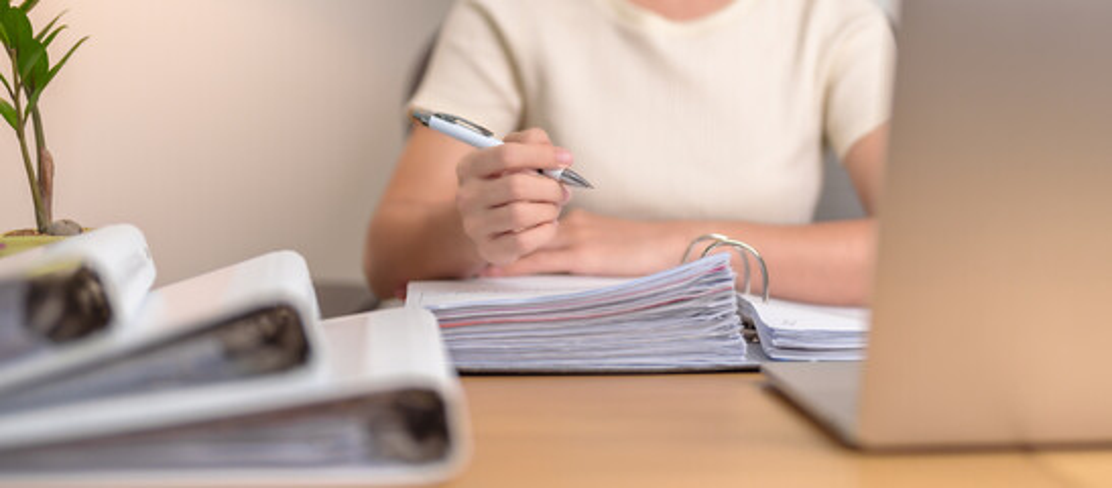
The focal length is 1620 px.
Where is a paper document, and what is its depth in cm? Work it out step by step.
Location: (590, 320)
Edge pixels: (407, 303), (740, 324)
Size in the image = √((740 − 407)² + (324 − 303)²) = 334 px
Actual size ≈ 19.5 cm
Depth = focal length × actual size / size in the image = 1620 × 19.5 / 334 = 94.6 cm
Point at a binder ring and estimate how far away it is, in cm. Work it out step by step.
Location: (740, 253)
Edge pixels: (696, 238), (767, 277)
Size in the image = √((767 − 696)² + (277 − 238)²) = 81 px
Actual size ≈ 5.5 cm
Depth = focal length × actual size / size in the image = 1620 × 5.5 / 81 = 110.0 cm
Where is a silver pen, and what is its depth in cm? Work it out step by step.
Location: (486, 141)
Edge pixels: (413, 110), (592, 188)
Size in the image = √((592 − 413)² + (188 − 110)²) = 195 px
Actual size ≈ 13.5 cm
Depth = focal length × actual size / size in the image = 1620 × 13.5 / 195 = 112.2 cm
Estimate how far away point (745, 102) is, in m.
1.62
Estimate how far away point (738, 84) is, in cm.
161.8
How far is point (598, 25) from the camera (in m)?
1.63
